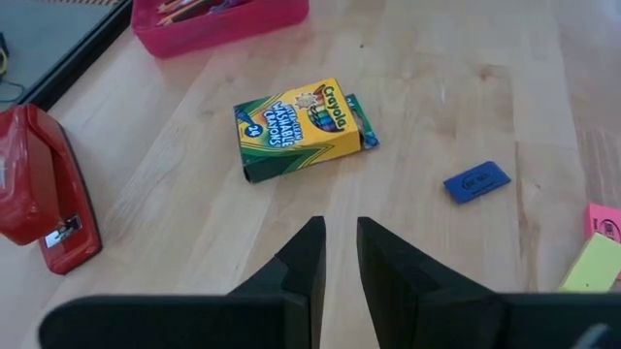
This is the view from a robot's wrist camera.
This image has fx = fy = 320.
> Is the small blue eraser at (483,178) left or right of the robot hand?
right
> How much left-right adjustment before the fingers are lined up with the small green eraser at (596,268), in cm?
right: 16.3 centimeters
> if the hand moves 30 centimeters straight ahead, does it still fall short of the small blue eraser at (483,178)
no
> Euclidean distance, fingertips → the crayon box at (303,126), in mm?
approximately 165 millimeters
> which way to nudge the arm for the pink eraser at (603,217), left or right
right
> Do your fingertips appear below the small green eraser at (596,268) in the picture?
no
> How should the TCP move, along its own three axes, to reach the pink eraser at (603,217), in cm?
right: 18.7 centimeters, then down: 4.3 centimeters, then forward: 9.4 centimeters
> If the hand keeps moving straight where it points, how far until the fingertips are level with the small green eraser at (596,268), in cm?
approximately 6.5 centimeters
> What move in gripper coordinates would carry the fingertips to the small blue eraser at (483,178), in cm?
right: 12.0 centimeters, then down: 2.7 centimeters, then forward: 12.8 centimeters
